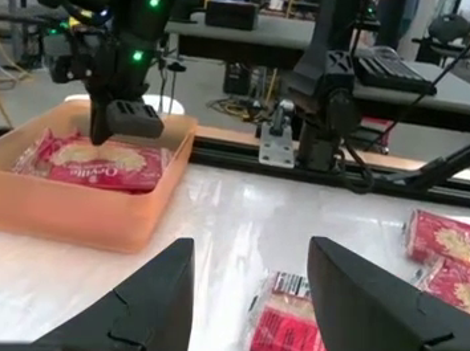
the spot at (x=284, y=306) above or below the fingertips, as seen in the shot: below
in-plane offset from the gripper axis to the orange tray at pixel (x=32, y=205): left 178 mm, down 96 mm
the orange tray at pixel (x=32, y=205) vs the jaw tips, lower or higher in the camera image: higher
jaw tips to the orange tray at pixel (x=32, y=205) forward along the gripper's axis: 271 mm
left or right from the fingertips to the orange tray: left
